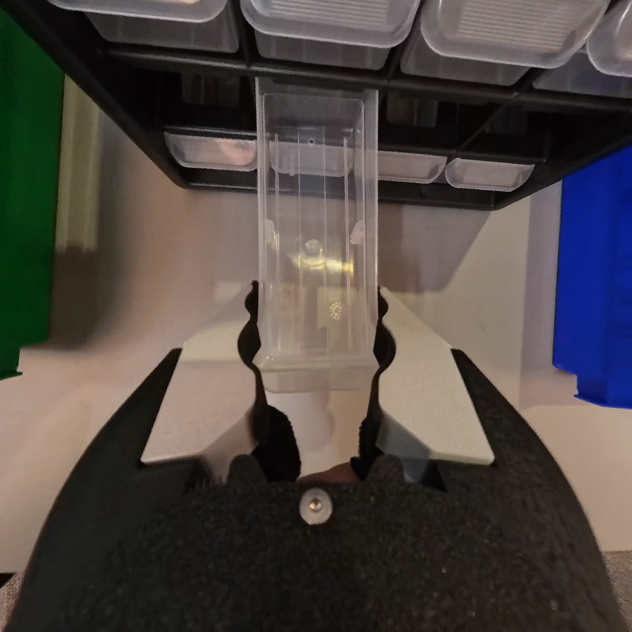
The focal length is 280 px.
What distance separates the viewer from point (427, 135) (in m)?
0.17

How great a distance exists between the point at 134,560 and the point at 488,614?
53 millimetres

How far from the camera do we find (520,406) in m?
0.25

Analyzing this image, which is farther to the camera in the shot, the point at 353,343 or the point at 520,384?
the point at 520,384

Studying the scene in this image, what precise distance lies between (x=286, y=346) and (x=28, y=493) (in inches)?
10.15

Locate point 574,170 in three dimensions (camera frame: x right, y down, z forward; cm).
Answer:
(15.5, -8.7, 16.1)

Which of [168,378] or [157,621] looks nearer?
[157,621]

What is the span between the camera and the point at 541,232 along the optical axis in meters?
0.24

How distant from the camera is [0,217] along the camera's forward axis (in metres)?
0.17

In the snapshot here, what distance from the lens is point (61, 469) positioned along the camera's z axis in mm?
225

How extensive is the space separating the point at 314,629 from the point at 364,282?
114mm

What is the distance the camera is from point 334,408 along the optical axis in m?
0.24

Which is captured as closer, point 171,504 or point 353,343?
point 171,504

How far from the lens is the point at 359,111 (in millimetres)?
135

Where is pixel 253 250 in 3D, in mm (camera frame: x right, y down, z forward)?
(-51, -55, 229)

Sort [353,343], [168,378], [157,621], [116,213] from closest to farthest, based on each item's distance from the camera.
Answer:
[157,621] → [168,378] → [353,343] → [116,213]

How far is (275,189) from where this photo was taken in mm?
140

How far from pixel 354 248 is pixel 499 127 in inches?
5.18

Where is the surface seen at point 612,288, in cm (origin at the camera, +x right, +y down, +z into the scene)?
(21.5, -2.1, 19.5)

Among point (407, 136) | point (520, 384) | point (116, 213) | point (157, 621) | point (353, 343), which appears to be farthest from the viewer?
point (520, 384)

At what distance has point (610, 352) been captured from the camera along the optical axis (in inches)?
7.69

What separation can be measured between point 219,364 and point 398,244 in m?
0.20

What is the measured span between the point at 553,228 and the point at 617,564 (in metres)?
1.50
